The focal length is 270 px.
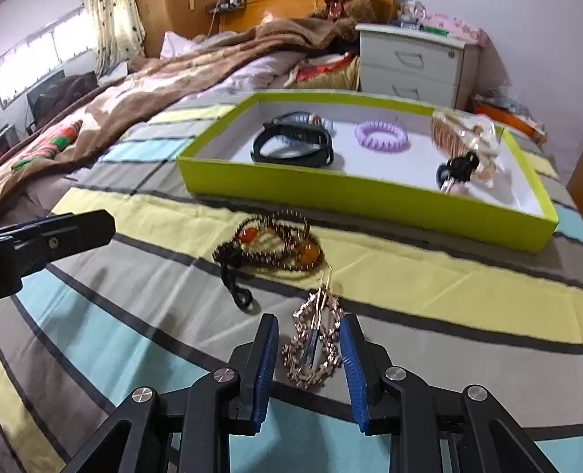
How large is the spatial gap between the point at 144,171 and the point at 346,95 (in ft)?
0.732

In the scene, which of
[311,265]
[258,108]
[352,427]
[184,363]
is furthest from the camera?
[258,108]

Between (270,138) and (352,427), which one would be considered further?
(270,138)

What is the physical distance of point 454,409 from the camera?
0.056 m

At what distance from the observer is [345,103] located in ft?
0.845

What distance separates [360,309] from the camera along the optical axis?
0.130m

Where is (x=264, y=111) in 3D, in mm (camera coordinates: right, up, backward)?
(-32, 144, -290)

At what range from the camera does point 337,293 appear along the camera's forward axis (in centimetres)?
13.8

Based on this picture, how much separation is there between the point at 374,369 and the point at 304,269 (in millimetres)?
81

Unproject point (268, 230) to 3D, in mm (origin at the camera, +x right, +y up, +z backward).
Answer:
(-14, 4, -166)

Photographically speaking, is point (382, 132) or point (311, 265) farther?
point (382, 132)

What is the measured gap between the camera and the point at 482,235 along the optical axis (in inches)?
5.65

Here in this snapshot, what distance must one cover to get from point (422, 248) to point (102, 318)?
205 mm

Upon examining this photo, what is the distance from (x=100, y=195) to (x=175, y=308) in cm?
19.0

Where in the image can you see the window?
(37, 59)

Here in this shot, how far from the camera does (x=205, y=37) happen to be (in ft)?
5.255

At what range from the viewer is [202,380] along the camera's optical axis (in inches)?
2.81

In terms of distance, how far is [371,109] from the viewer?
252 millimetres
